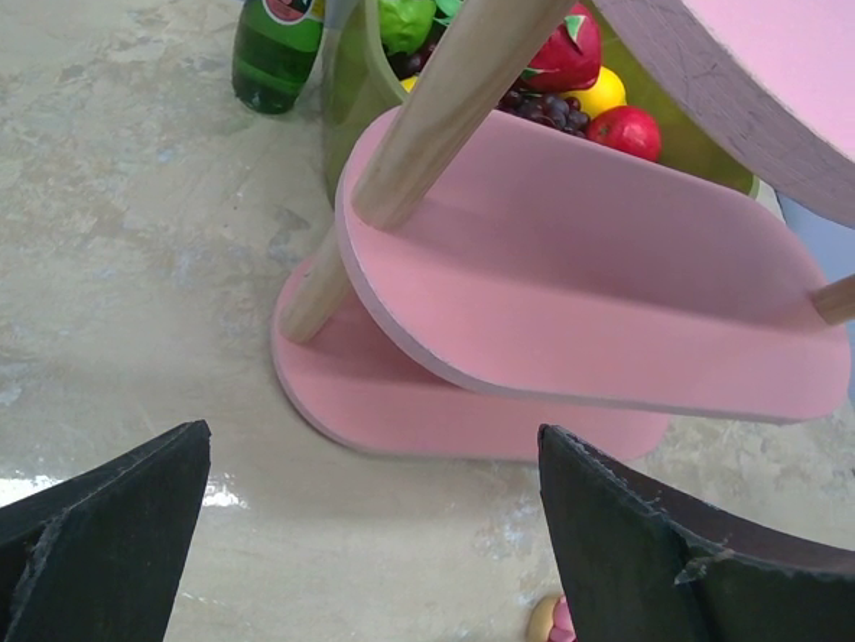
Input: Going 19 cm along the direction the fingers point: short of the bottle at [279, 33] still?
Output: Yes
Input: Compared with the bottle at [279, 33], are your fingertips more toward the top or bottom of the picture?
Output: Bottom
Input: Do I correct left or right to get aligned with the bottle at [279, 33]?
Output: Left
